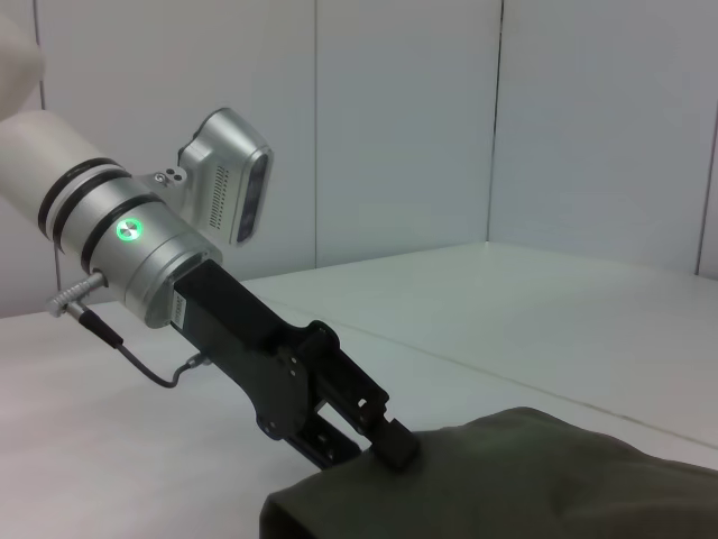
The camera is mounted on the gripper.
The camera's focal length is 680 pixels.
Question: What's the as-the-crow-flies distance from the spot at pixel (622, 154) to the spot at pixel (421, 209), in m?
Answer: 0.344 m

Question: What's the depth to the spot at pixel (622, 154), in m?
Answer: 1.126 m

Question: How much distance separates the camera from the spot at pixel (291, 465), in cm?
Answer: 45.7 cm

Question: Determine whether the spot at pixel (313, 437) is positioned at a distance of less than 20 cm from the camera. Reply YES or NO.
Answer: NO

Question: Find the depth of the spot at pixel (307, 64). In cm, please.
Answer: 101.6 cm

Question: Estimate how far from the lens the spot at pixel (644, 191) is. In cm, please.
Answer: 111.0 cm

